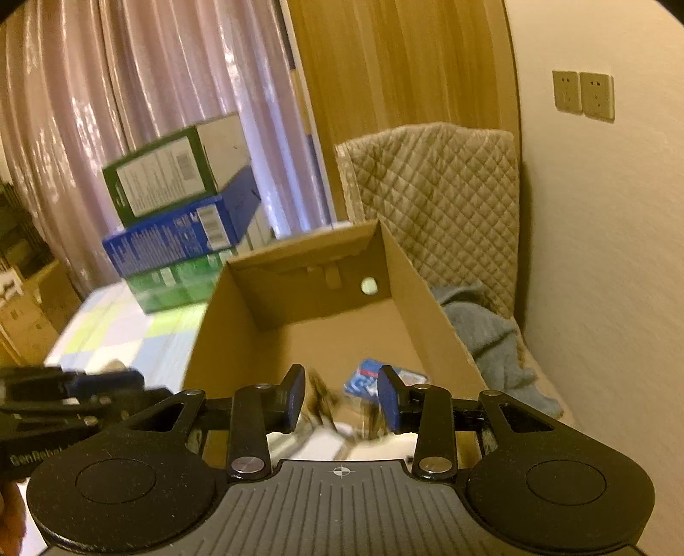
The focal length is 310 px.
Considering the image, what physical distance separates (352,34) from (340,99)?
0.152 metres

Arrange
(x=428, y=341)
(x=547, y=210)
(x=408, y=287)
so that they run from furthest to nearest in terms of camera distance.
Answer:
(x=547, y=210), (x=408, y=287), (x=428, y=341)

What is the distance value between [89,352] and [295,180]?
1.218 metres

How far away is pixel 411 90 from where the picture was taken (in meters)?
0.569

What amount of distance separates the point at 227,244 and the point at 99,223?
1.484 m

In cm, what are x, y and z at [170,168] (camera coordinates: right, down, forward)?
(-26.6, -20.0, 42.2)

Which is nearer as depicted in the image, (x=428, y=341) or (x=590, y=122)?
(x=428, y=341)

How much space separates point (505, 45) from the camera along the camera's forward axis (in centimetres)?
50.0

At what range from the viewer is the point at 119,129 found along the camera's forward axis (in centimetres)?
112.4

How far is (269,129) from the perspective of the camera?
4.290 feet

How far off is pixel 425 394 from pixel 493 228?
704 millimetres

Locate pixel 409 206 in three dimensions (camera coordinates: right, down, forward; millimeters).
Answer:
(146, -189, 648)

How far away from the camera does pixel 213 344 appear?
0.304 meters

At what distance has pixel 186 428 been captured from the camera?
68mm

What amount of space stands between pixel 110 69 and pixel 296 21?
121.5 cm

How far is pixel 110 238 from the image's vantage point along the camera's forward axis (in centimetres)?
47.7

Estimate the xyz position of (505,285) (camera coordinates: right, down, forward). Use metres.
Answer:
(0.426, -0.029, 0.750)

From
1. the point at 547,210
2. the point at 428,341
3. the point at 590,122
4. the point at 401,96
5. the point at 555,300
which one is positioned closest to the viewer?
the point at 428,341

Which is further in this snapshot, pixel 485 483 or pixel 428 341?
pixel 428 341

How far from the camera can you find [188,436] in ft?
0.217

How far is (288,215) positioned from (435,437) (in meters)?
1.599

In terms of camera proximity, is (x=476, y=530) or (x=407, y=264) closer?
(x=476, y=530)

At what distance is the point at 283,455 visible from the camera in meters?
0.269
